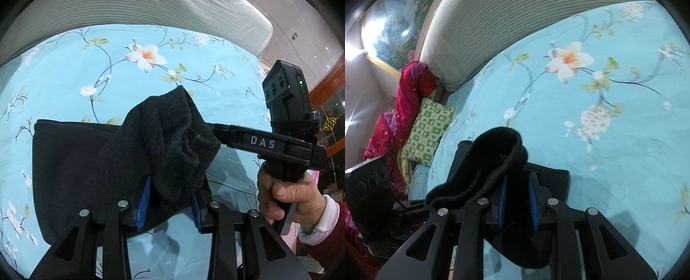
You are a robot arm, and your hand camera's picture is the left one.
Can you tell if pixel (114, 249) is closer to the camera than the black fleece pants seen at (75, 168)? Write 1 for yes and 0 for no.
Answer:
1
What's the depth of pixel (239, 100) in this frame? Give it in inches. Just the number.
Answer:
12.6
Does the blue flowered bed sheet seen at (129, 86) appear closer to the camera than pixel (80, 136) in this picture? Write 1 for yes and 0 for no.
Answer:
0
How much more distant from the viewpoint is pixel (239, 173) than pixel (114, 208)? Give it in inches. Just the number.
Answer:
6.6
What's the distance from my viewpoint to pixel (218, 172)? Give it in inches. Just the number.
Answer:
8.9
